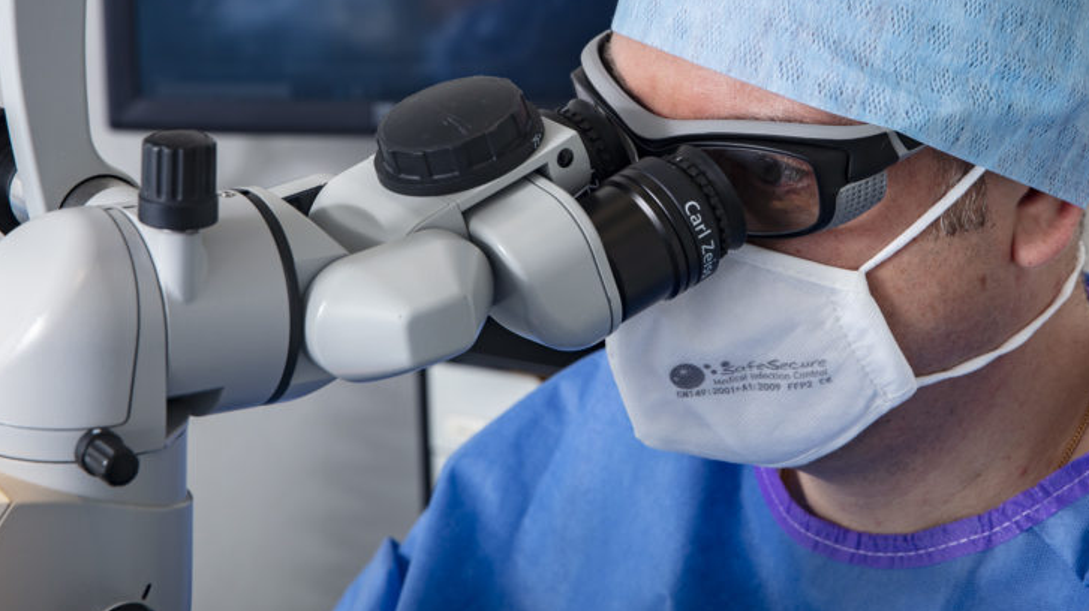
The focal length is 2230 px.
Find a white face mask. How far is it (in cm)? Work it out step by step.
Position in the image: (778, 355)
Endpoints: (625, 397), (1076, 282)
Span in the image = sqrt((1076 - 625)^2 + (397 - 282)^2) = 465 px
Physical span: about 21.4 cm
Depth = focal length * physical span / span in the image = 2230 * 21.4 / 465 = 102.6 cm
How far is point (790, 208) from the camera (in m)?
0.99
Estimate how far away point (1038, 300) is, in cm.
106.0
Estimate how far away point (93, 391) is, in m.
0.80
